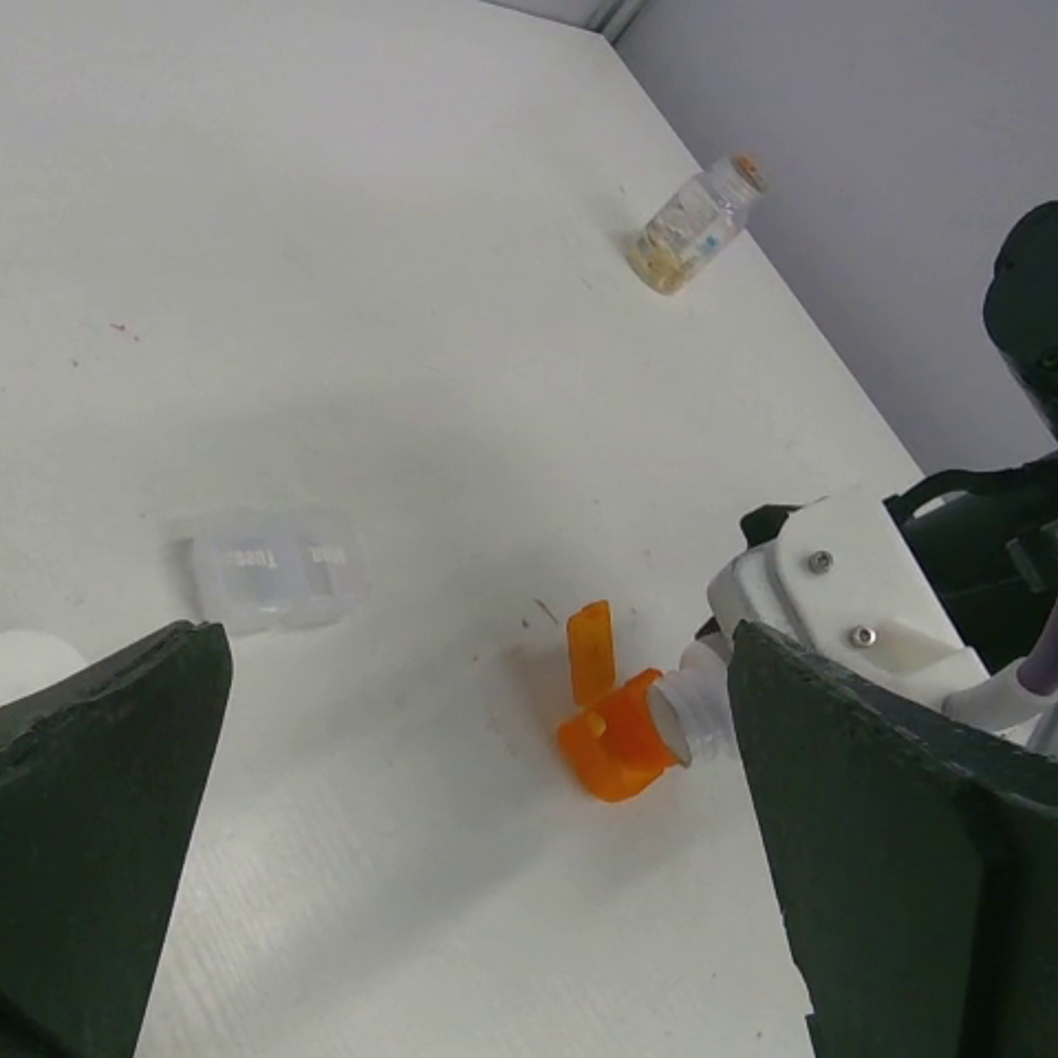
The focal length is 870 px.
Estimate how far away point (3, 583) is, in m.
0.271
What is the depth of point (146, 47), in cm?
43.8
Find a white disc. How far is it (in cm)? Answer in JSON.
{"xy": [9, 666], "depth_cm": 25.9}
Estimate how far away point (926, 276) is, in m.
0.724
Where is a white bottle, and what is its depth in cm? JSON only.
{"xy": [704, 214], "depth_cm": 57.6}
